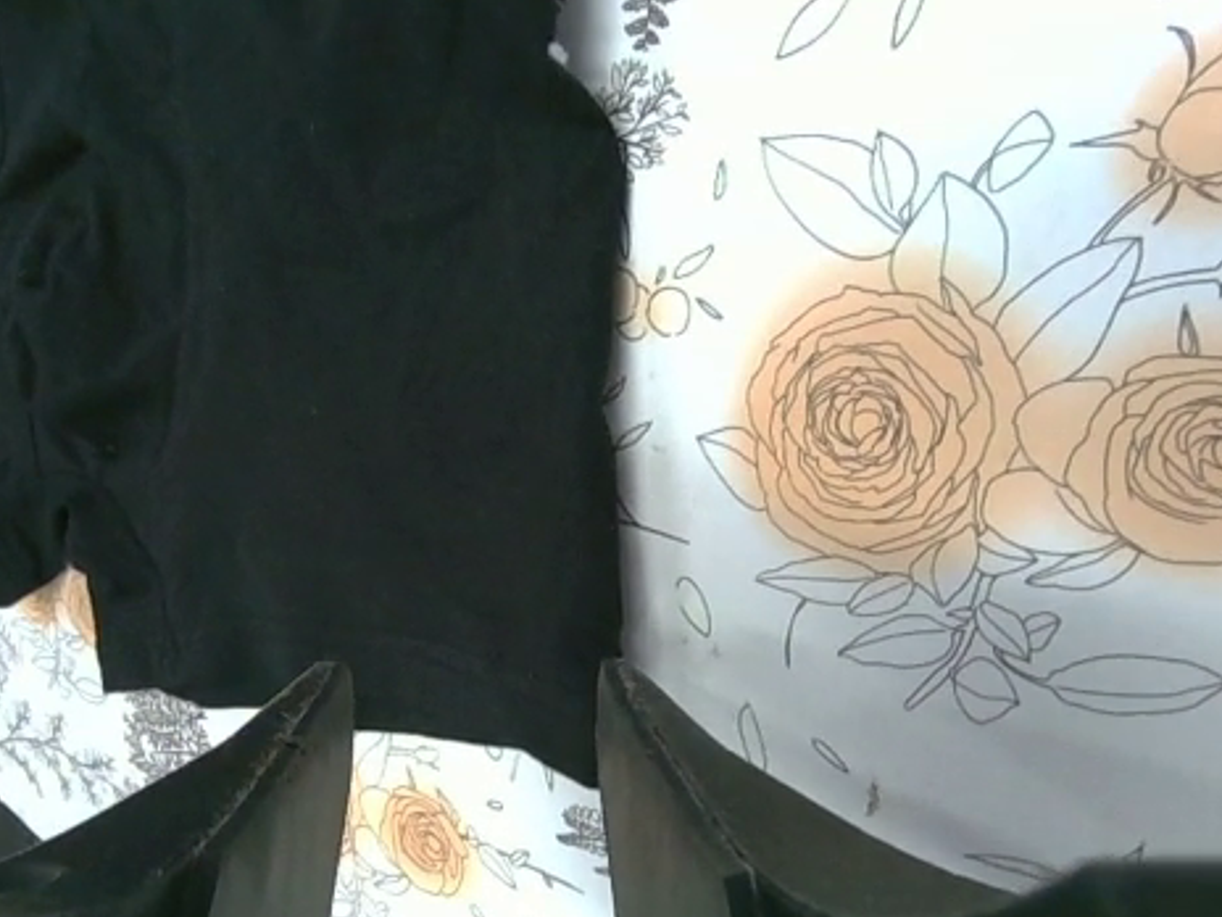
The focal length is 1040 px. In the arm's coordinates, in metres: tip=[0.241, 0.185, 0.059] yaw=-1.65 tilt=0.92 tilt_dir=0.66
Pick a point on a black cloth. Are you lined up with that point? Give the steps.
Black cloth: at (227, 204)
Going straight down, the gripper lands at: (653, 611)
Error right in the image: about -0.108 m
Error up in the image: about 0.074 m
Image right, in the arm's axes = (cos(yaw), sin(yaw)) = (cos(-1.65), sin(-1.65)) = (-0.079, -0.997)
Image up, in the arm's axes = (-sin(yaw), cos(yaw)) = (0.997, -0.079)
Move = error right * image right + error up * image up = -0.108 * (-0.079, -0.997) + 0.074 * (0.997, -0.079) = (0.082, 0.102) m
Goal = tip + move = (0.241, 0.185) + (0.082, 0.102) = (0.323, 0.287) m
Distance to move = sqrt(0.082^2 + 0.102^2) = 0.131 m
Lined up (within 0.02 m)? 0.131 >= 0.02, so no
